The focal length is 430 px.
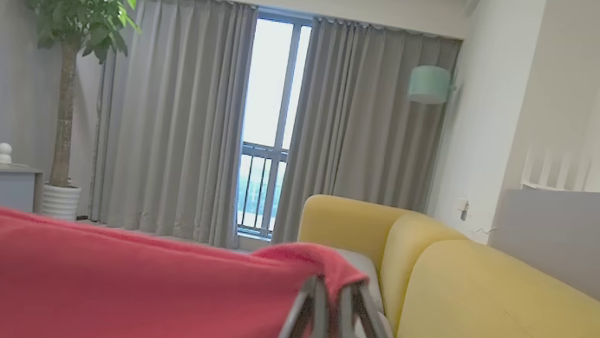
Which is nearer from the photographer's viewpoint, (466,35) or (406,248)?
(406,248)

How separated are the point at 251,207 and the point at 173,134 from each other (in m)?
0.920

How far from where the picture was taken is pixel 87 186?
12.694ft

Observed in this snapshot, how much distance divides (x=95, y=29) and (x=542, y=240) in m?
3.178

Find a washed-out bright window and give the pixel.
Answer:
(268, 122)

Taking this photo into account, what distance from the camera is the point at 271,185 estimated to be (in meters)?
3.964

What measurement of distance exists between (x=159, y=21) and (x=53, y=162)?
1.526 meters

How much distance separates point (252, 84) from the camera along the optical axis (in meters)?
4.018

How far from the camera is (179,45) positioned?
13.144ft

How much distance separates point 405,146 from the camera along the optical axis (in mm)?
3656

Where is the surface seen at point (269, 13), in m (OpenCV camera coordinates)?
(-0.252, -1.294, 3.960)

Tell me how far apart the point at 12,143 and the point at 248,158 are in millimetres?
1758

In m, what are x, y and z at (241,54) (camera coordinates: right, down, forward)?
(-0.489, -0.950, 3.918)

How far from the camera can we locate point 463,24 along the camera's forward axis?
3595 mm

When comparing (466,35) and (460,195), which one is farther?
(466,35)

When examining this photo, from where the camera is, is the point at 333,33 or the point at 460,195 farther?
the point at 333,33

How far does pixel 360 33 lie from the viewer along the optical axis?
12.388ft

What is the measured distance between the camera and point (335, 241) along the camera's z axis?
273.4 centimetres
